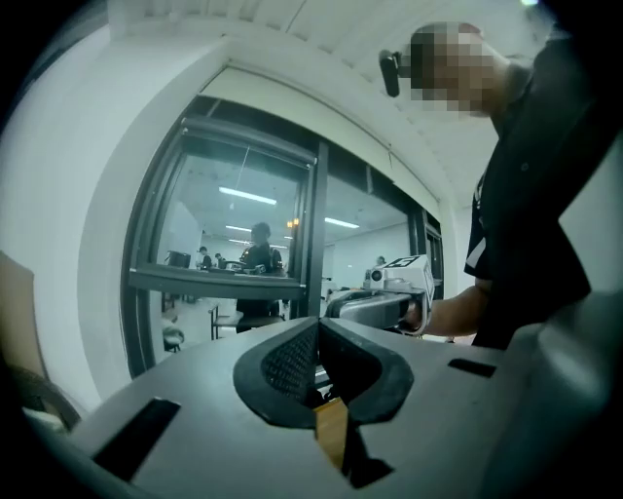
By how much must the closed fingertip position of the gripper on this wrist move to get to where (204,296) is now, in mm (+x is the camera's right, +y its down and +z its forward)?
(-483, 156, 427)

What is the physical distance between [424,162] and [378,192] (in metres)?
0.964

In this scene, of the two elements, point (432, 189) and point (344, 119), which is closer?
point (344, 119)

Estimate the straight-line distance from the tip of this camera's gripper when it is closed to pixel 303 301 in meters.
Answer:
0.714

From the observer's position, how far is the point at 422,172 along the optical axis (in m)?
1.676

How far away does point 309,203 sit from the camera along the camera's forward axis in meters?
0.854

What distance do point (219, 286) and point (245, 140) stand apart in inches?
30.42

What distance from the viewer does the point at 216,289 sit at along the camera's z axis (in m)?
0.563

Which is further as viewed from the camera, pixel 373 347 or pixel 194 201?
pixel 194 201

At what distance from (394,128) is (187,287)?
2.119m

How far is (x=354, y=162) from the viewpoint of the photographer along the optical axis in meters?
1.130

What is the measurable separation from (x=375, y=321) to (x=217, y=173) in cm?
105.7

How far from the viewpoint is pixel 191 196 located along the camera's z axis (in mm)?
679

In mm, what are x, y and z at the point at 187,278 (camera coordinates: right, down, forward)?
(-534, 125, 501)

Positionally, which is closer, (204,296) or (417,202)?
(204,296)

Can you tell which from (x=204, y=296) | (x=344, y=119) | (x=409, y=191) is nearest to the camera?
(x=204, y=296)

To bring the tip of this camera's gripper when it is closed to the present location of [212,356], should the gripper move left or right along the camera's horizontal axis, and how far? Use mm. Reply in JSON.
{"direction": "left", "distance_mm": 55}

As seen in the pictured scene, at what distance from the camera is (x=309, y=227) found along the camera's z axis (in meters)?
0.837

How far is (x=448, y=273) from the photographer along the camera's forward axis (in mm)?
1981

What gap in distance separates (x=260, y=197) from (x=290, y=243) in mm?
361

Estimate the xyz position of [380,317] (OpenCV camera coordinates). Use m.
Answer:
(0.068, 0.071, 0.137)

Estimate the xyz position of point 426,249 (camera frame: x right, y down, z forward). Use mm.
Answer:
(1495, 17, 1680)

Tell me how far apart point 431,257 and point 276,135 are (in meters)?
2.784

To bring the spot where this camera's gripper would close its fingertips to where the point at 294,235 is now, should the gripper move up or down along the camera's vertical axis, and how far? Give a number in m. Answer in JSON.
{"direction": "up", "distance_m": 0.135}

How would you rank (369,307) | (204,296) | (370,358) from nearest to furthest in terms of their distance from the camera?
1. (370,358)
2. (369,307)
3. (204,296)

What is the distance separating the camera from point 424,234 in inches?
66.81

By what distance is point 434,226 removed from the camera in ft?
6.883
